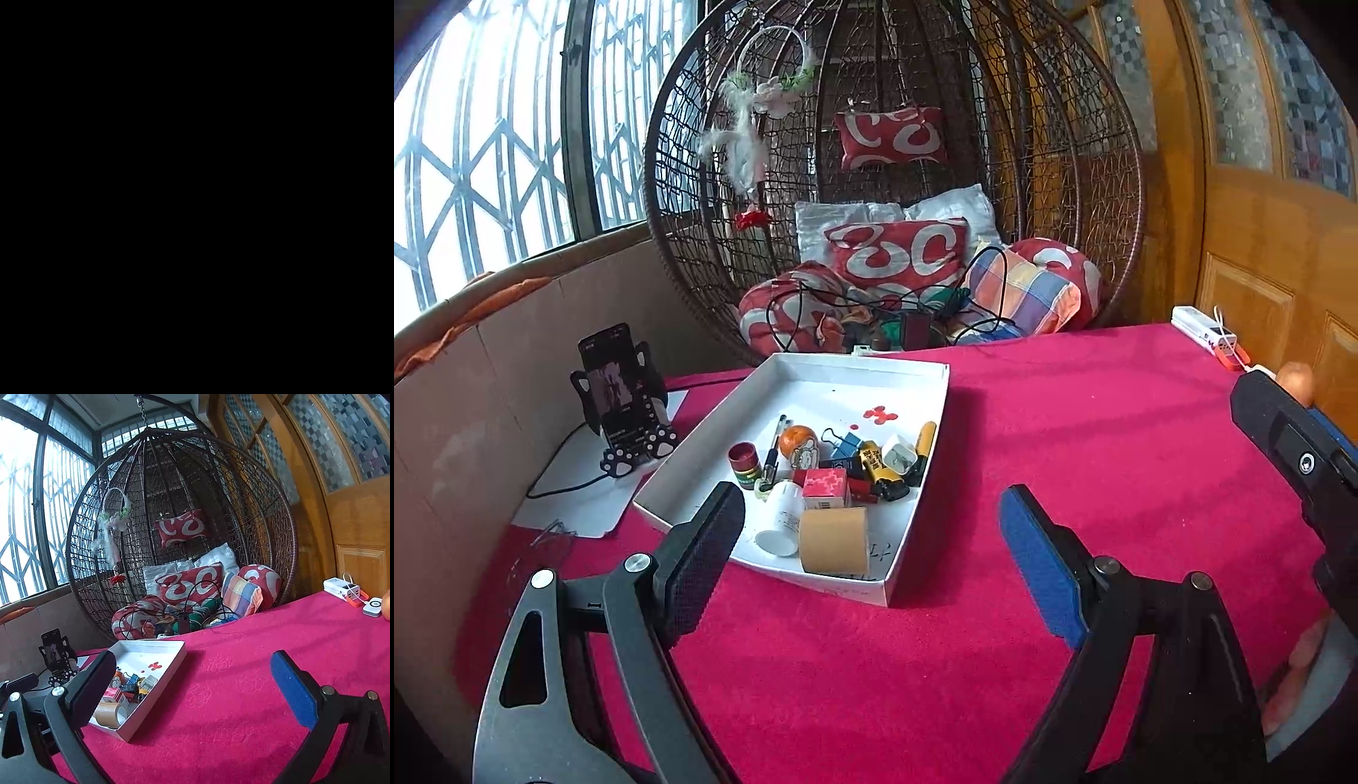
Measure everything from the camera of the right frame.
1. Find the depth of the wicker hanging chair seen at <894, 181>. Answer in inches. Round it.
around 40 in
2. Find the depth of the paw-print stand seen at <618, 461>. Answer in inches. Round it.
around 14 in
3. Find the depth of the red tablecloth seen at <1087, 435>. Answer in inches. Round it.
around 14 in
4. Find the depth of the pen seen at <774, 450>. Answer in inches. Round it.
around 14 in
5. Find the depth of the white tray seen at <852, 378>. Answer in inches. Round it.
around 19 in
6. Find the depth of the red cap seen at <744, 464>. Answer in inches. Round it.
around 13 in
